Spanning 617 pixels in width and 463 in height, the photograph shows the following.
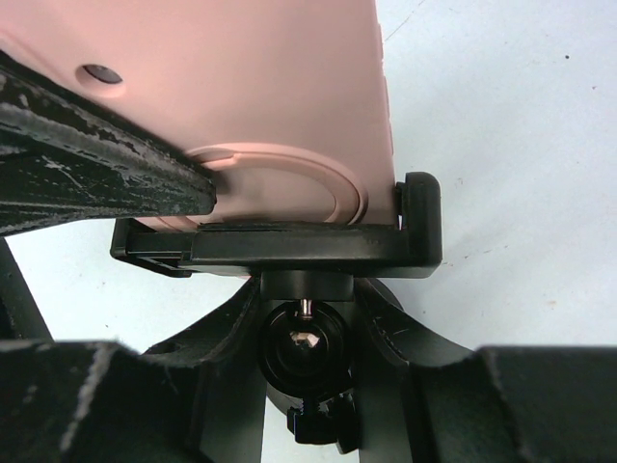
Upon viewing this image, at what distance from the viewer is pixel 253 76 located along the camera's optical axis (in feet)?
0.22

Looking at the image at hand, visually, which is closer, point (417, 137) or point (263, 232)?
point (263, 232)

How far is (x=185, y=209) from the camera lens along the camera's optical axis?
0.311ft

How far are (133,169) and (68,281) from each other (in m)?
0.29

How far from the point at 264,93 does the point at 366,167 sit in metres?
0.03

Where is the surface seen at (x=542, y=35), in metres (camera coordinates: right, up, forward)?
(0.189, 0.164, 0.307)

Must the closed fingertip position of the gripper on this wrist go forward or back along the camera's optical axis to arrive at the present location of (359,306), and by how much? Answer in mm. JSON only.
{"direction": "back", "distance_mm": 41}

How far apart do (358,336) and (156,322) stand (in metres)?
0.25

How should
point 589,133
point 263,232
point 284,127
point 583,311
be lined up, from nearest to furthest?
point 284,127, point 263,232, point 583,311, point 589,133

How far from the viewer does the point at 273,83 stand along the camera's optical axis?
0.229 ft

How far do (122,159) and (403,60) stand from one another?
30.1 cm

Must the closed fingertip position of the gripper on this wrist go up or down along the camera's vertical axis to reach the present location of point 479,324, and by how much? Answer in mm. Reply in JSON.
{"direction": "down", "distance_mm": 46}

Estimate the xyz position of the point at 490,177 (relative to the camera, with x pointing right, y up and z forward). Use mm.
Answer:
(134, 43, 284)

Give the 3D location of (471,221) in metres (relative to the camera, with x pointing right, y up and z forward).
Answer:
(0.118, 0.009, 0.279)

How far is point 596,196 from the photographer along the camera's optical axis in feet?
0.89

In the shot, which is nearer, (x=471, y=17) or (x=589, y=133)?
(x=589, y=133)

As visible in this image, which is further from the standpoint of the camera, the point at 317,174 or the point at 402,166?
the point at 402,166

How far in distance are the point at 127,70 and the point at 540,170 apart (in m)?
0.30

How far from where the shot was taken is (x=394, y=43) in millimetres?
323

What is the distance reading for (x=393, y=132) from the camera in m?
0.30

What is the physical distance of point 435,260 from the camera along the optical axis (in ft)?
0.33

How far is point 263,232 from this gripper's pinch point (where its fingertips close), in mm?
50

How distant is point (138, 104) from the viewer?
73 mm

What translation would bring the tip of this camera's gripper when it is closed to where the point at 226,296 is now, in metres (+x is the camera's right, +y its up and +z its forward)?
(-0.065, -0.031, 0.139)

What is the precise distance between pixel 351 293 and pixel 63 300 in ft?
0.96

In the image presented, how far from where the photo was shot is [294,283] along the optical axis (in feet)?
0.36

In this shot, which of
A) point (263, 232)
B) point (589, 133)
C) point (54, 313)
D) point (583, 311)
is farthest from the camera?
point (54, 313)
